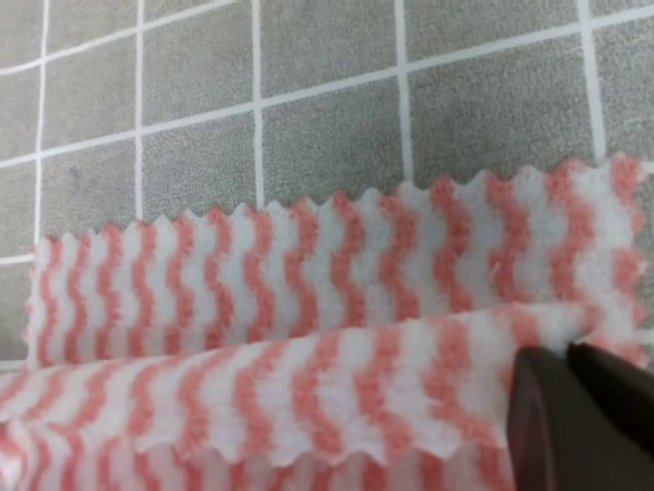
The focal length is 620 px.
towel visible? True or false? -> True
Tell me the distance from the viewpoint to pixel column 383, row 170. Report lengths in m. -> Roughly 0.175 m.
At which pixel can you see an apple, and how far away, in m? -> This photo doesn't show any apple.
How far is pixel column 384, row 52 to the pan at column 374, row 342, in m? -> This image doesn't seem to have a pan in it.
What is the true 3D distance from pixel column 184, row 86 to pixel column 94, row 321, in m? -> Roughly 0.085 m.
